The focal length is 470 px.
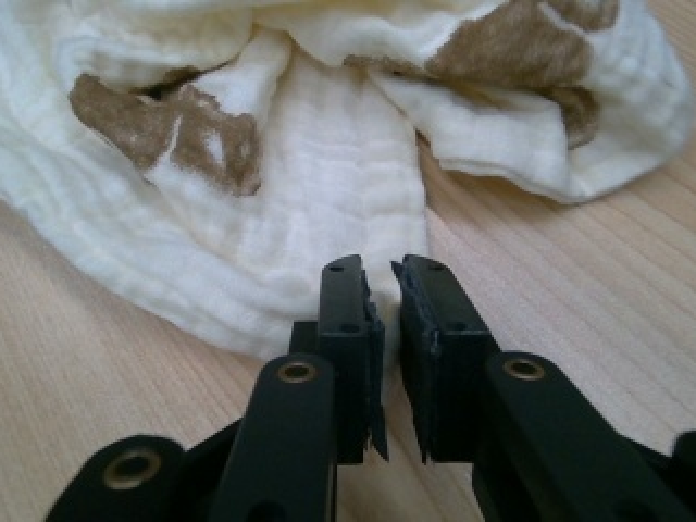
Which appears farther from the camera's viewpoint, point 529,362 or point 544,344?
point 544,344

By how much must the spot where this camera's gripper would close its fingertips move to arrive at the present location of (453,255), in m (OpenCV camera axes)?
(0.021, -0.010, 0.014)

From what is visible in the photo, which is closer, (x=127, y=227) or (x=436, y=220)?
(x=127, y=227)

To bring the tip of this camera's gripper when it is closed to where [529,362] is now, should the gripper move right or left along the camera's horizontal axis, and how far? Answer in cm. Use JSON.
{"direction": "right", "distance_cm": 1.9}

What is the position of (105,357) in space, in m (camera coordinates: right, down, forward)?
(-0.061, 0.025, 0.118)

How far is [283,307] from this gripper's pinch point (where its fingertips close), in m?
0.026

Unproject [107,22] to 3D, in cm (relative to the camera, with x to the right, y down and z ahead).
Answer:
(-6.4, -6.3, 12.3)

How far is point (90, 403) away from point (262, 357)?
5.1 centimetres

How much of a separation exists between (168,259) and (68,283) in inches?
1.80

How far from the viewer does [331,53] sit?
0.122 meters

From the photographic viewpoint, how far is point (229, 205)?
108mm

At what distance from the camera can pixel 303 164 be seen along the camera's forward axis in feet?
0.402

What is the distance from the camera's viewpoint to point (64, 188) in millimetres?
111

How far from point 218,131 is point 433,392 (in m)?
0.075

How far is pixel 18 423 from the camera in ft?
0.370

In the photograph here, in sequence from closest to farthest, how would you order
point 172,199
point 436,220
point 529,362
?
point 529,362 → point 172,199 → point 436,220

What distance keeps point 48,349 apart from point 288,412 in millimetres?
91

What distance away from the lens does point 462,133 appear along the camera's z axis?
11.2 centimetres

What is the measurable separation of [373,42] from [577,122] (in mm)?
60

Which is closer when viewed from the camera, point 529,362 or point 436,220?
point 529,362

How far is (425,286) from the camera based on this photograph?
0.283ft

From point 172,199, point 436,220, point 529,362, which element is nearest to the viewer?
point 529,362

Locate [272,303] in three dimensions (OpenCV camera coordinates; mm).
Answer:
(-16, 9, 98)

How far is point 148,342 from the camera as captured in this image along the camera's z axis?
0.119m

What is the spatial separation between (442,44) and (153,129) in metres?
0.068

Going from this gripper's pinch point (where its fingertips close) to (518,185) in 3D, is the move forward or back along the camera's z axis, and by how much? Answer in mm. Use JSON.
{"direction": "forward", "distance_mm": 22}

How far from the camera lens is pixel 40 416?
11.3cm
